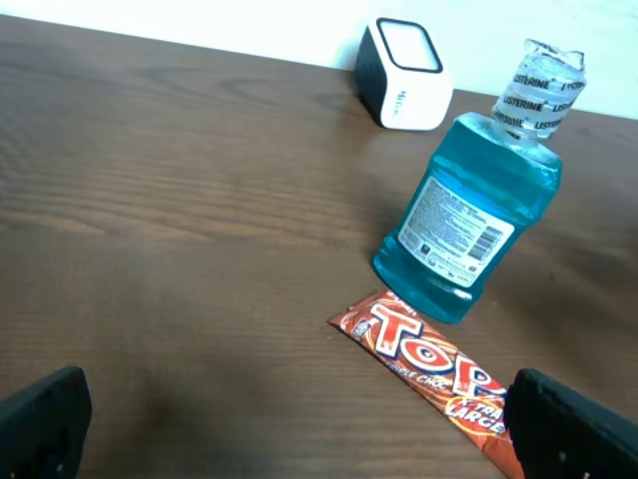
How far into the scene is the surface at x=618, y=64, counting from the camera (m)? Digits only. 0.688
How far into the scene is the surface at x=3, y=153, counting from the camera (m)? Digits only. 0.325
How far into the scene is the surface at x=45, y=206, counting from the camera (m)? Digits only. 0.298
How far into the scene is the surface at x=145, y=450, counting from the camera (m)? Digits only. 0.205
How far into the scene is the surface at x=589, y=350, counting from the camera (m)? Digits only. 0.335
